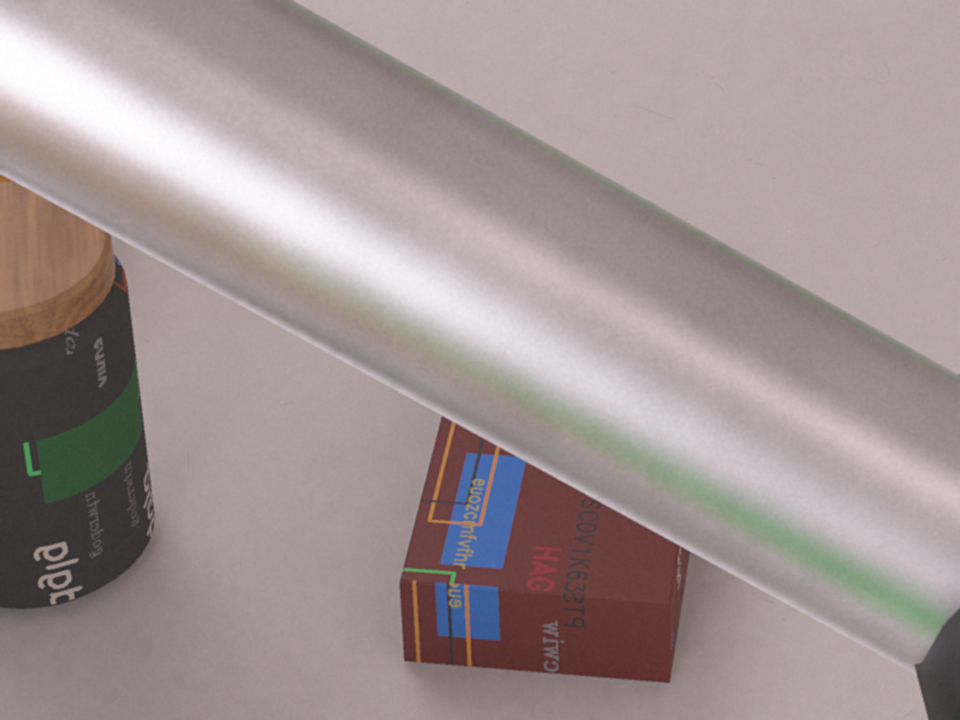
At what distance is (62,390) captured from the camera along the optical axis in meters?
1.06

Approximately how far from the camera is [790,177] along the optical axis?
130.5 centimetres

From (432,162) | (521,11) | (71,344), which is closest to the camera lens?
(432,162)

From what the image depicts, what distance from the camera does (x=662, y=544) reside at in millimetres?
1080

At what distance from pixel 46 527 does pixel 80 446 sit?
32 mm

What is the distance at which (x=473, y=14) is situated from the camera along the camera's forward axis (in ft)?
4.62

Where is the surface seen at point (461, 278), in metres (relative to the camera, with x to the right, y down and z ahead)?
(-0.003, -0.014, 0.571)

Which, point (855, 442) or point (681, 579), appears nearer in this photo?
point (855, 442)

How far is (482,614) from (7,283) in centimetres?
18.6

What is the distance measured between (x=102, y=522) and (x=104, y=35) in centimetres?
55.5

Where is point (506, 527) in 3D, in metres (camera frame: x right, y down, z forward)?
(0.009, 0.055, 1.089)

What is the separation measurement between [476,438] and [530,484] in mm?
31

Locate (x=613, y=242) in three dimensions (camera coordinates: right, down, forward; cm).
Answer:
(2.3, -2.1, 57.8)

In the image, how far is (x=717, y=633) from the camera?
1098 mm

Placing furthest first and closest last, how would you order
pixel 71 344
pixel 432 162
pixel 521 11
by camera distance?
pixel 521 11, pixel 71 344, pixel 432 162

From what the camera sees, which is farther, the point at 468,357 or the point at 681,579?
the point at 681,579

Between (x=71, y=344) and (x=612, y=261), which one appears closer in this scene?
(x=612, y=261)

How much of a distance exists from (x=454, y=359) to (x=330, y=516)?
1.900 ft

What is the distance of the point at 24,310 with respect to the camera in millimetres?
1042

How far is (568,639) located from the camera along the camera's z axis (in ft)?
3.52

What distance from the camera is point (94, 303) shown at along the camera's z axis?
1061mm

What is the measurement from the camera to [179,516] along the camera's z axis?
1154mm

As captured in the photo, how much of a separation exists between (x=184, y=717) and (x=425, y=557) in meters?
0.09
